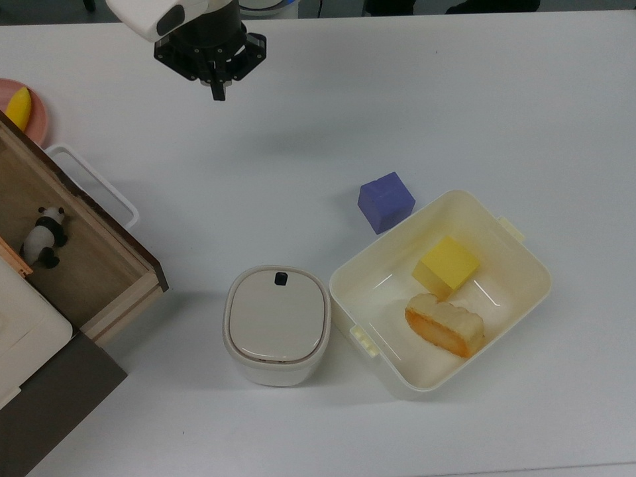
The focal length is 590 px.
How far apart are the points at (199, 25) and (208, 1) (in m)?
0.038
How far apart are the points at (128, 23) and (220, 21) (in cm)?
9.5
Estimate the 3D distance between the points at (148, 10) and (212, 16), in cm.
7.2
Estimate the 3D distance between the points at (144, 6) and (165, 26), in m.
0.025
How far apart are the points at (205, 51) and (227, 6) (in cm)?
8.5
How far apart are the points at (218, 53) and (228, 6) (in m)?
0.074
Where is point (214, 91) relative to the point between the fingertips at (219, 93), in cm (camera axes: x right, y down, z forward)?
-0.3, 0.4, -2.1
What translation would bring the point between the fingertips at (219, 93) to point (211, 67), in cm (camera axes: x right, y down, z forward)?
-0.4, -1.9, -4.2
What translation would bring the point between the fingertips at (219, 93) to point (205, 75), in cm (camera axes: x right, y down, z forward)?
-1.0, -0.7, -5.2
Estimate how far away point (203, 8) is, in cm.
54.7
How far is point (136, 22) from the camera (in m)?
0.525
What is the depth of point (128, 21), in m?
0.529
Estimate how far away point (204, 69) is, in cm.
67.4
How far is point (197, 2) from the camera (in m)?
0.537
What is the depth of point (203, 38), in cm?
59.7
